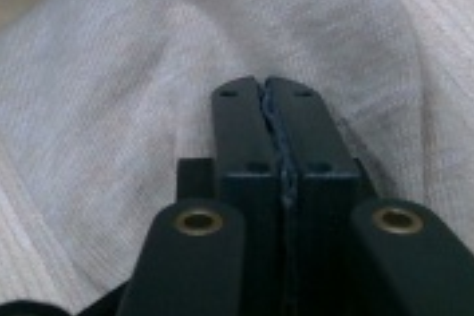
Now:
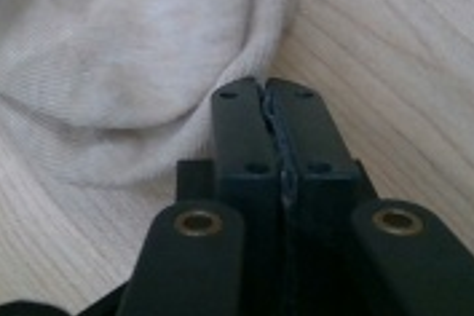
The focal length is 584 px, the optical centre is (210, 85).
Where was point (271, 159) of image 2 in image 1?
on the gripper
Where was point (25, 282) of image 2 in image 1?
out of view
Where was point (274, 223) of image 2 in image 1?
on the gripper
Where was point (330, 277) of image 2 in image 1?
on the gripper
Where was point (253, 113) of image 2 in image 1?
on the gripper
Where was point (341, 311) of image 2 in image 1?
on the gripper
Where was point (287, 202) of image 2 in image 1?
on the gripper
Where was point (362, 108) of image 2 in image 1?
out of view
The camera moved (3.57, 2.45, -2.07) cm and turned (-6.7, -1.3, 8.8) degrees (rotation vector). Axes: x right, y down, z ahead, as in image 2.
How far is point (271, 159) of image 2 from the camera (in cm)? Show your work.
Match in image 1: it moves with the camera, so can't triangulate
Estimated depth ≈ 6.9 cm
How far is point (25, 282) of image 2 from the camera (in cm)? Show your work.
Match in image 1: out of view, so can't triangulate
Estimated depth ≈ 13.0 cm
